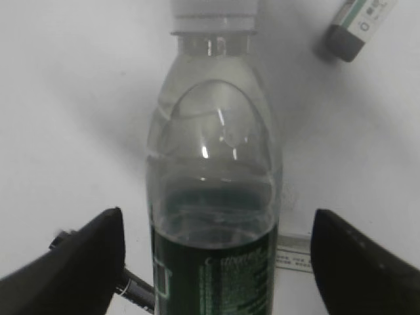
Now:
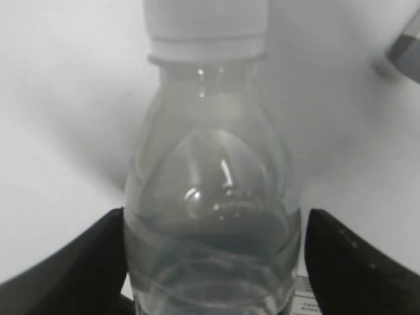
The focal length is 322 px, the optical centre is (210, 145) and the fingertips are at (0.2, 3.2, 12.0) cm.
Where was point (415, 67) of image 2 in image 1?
[342, 48]
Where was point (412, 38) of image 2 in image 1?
[337, 25]
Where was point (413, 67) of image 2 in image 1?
[341, 48]
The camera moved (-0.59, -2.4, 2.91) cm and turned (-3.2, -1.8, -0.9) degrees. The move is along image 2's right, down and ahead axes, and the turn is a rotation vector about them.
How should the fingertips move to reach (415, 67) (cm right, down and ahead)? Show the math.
Same point in image 1: (342, 48)
Lens distortion: small
With the camera's turn undone = (342, 48) rotated by (3.2, 1.8, 0.9) degrees = (358, 29)
Parallax in x = 358 − 415 = -57 px
Pixels from centre = 358 − 210 = 148 px
Depth = (focal length × move right − pixels from centre × move ahead) ÷ parallax = (322 × (-0.59) − 148 × 2.91) ÷ (-57) = (-189.98 − 430.68) ÷ (-57) = -620.66 ÷ (-57) = 10.9 cm
Right of the camera = (x − centre x) × depth ÷ focal length = (415 − 210) × 10.9 ÷ 322 = 6.9 cm
Down from the camera = (y − centre y) × depth ÷ focal length = (67 − 145) × 10.9 ÷ 322 = -2.6 cm
Offset = (right, down, depth) − fingertips = (6.9, -2.6, 10.9) − (0.2, 3.2, 12.0) = (6.7, -5.8, -1.1) cm
Between the fingers? no
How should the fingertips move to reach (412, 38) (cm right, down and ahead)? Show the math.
Same point in image 1: (337, 25)
Lens distortion: small
With the camera's turn undone = (337, 25) rotated by (3.2, 1.8, 0.9) degrees = (354, 4)
Parallax in x = 354 − 412 = -58 px
Pixels from centre = 354 − 210 = 144 px
Depth = (focal length × move right − pixels from centre × move ahead) ÷ parallax = (322 × (-0.59) − 144 × 2.91) ÷ (-58) = (-189.98 − 419.04) ÷ (-58) = -609.02 ÷ (-58) = 10.5 cm
Right of the camera = (x − centre x) × depth ÷ focal length = (412 − 210) × 10.5 ÷ 322 = 6.6 cm
Down from the camera = (y − centre y) × depth ÷ focal length = (38 − 145) × 10.5 ÷ 322 = -3.5 cm
Offset = (right, down, depth) − fingertips = (6.6, -3.5, 10.5) − (0.2, 3.2, 12.0) = (6.4, -6.7, -1.5) cm
Between the fingers? no
